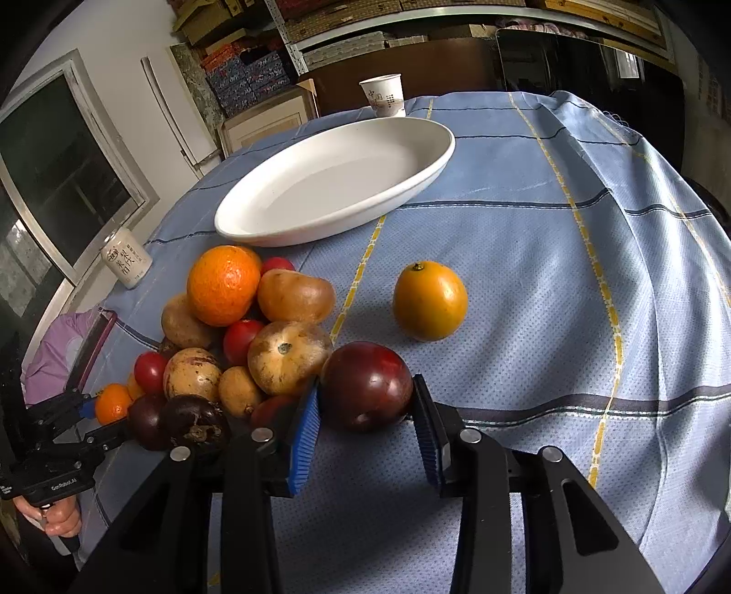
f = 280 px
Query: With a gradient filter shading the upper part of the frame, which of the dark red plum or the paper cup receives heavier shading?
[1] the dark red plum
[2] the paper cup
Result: 2
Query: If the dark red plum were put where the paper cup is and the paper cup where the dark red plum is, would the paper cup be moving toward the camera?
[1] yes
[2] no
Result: 1
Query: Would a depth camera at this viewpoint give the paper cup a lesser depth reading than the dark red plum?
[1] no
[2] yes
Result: 1
